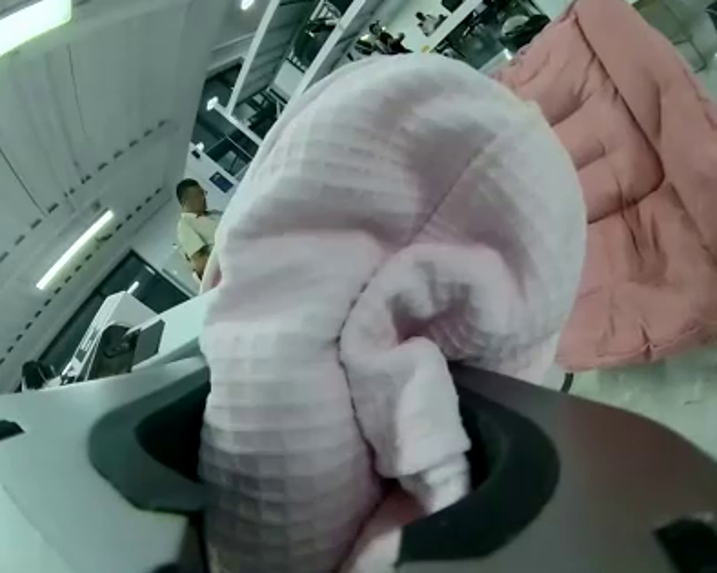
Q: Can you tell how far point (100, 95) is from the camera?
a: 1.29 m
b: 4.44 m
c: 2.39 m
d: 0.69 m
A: a
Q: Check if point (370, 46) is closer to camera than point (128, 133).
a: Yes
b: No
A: a
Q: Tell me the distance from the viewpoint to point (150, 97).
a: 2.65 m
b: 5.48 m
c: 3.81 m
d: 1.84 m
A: d
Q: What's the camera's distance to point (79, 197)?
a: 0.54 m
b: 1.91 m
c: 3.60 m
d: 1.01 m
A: b
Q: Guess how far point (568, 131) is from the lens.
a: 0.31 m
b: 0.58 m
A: b
